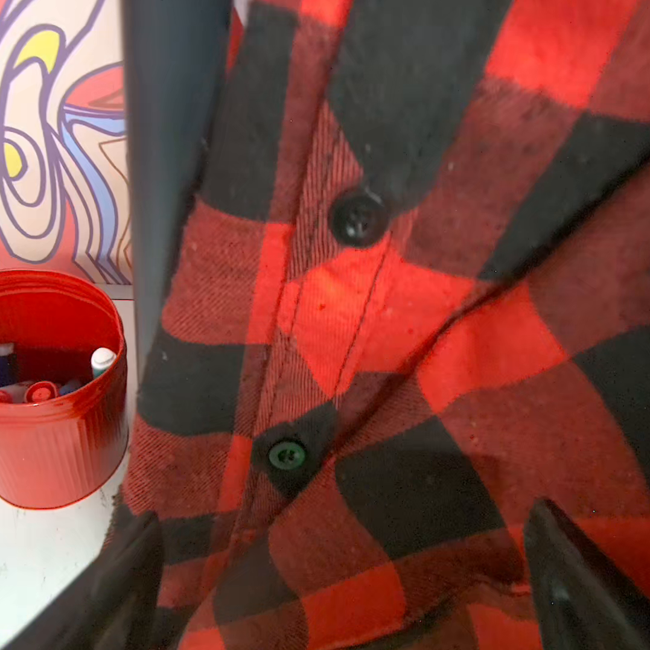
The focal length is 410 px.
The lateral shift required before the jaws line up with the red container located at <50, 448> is 18.1 centimetres left.
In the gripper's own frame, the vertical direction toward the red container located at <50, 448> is down.
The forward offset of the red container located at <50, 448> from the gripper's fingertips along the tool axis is 13.4 centimetres.
